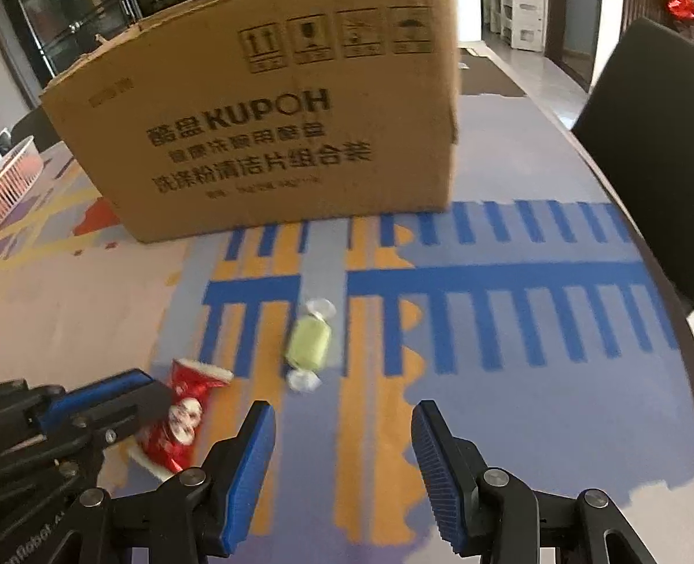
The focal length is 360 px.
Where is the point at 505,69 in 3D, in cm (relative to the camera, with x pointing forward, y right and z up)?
(37.9, 20.8, 28.7)

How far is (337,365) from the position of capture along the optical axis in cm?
16.6

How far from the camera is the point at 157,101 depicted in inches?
5.84

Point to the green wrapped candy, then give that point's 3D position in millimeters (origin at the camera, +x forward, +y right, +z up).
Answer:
(308, 344), at (164, -18, -29)

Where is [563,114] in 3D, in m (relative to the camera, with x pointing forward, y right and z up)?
(1.713, 1.310, 1.053)

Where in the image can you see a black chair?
[686,146]

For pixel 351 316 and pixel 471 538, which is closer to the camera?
pixel 471 538

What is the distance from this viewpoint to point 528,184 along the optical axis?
22.6 centimetres

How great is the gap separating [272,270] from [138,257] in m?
0.12

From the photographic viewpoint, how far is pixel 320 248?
0.700ft

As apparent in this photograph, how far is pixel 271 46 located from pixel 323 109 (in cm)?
4.1

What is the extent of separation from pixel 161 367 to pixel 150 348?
0.061 ft

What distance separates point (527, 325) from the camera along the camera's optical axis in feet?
0.53

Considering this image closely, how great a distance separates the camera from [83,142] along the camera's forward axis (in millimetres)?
161

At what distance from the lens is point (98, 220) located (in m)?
0.29

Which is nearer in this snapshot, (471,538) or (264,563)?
(471,538)

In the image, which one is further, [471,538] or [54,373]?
[54,373]

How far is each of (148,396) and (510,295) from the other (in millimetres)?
181

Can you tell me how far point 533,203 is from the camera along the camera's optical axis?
0.702ft
